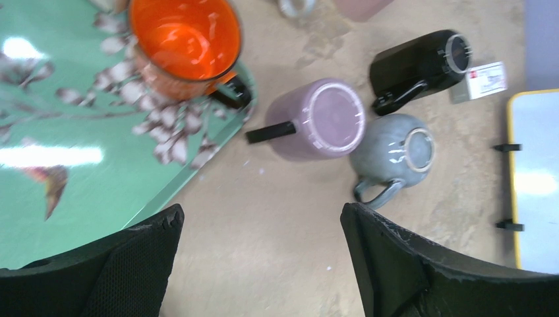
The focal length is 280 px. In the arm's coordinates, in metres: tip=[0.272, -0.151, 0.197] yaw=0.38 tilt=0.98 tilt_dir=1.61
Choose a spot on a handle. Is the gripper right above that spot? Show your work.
Handle: at (282, 129)
Where the gripper would land: (202, 194)
Error right in the image ≈ 0.062 m
Error up in the image ≈ 0.066 m
Image right, in the arm's axes = (cos(yaw), sin(yaw)) = (cos(0.38), sin(0.38)) = (0.929, 0.371)
Image up, in the arm's axes = (-sin(yaw), cos(yaw)) = (-0.371, 0.929)
Move = error right · image right + error up · image up = 0.062 · (0.929, 0.371) + 0.066 · (-0.371, 0.929) = (0.033, 0.084) m
Goal = tip + move = (0.272, -0.151) + (0.033, 0.084) = (0.305, -0.067) m
Length of the move = √(0.033² + 0.084²) = 0.090 m
Lined up (within 0.02 m)? 0.090 ≥ 0.02, so no
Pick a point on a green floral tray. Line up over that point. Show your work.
Green floral tray: at (105, 144)
Where the gripper would land: (202, 194)
Error right in the image ≈ -0.092 m
Error up in the image ≈ 0.050 m
Image right, in the arm's axes = (cos(yaw), sin(yaw)) = (cos(0.38), sin(0.38)) = (0.929, 0.371)
Image up, in the arm's axes = (-sin(yaw), cos(yaw)) = (-0.371, 0.929)
Move = error right · image right + error up · image up = -0.092 · (0.929, 0.371) + 0.050 · (-0.371, 0.929) = (-0.104, 0.012) m
Goal = tip + move = (0.272, -0.151) + (-0.104, 0.012) = (0.168, -0.139) m
Length of the move = √((-0.104)² + 0.012²) = 0.105 m
Lined up already (within 0.02 m)? 0.105 ≥ 0.02, so no
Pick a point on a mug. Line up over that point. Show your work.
Mug: at (315, 117)
Where the gripper would land: (202, 194)
Error right in the image ≈ 0.090 m
Error up in the image ≈ 0.078 m
Image right, in the arm's axes = (cos(yaw), sin(yaw)) = (cos(0.38), sin(0.38)) = (0.929, 0.371)
Image up, in the arm's axes = (-sin(yaw), cos(yaw)) = (-0.371, 0.929)
Move = error right · image right + error up · image up = 0.090 · (0.929, 0.371) + 0.078 · (-0.371, 0.929) = (0.055, 0.106) m
Goal = tip + move = (0.272, -0.151) + (0.055, 0.106) = (0.327, -0.045) m
Length of the move = √(0.055² + 0.106²) = 0.119 m
Lined up already (within 0.02 m)? 0.119 ≥ 0.02, so no
